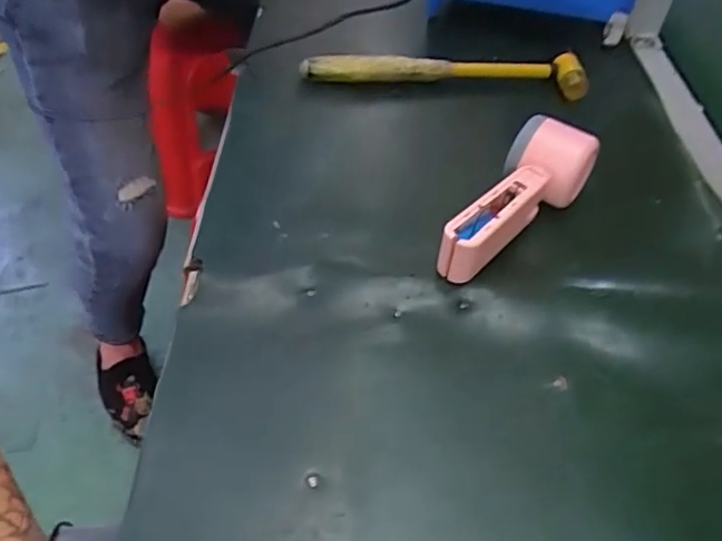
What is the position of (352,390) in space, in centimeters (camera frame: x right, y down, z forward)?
(-0.5, 7.1, 38.5)

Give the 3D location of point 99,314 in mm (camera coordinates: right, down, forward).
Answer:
(-392, 66, 971)

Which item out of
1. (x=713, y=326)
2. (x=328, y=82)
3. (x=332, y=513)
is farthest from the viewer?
(x=328, y=82)

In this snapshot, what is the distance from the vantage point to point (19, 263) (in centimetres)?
133.4

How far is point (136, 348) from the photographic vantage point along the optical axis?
112.0 cm

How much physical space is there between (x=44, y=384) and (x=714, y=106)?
3.837ft

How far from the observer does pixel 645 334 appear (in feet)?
1.42

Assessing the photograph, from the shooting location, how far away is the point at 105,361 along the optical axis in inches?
43.95

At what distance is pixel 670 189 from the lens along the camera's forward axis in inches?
20.24

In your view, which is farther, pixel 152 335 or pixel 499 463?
pixel 152 335

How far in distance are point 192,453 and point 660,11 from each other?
0.68 m

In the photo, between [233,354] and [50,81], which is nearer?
[233,354]

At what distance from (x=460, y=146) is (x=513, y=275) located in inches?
8.87

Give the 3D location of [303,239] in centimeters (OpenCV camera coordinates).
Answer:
(-4.2, -2.2, 47.2)

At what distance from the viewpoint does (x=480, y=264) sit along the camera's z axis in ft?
1.43

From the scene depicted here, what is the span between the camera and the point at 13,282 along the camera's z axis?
1309 millimetres

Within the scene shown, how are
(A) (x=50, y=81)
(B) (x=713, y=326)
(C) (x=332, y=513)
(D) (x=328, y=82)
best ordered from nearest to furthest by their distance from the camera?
(C) (x=332, y=513) < (B) (x=713, y=326) < (D) (x=328, y=82) < (A) (x=50, y=81)

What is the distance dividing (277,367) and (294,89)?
28.7 centimetres

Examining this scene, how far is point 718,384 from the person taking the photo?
1.323 feet

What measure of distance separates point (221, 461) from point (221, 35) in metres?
0.95

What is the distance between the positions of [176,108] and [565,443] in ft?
3.85

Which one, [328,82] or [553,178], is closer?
[553,178]

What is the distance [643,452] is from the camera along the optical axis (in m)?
0.37
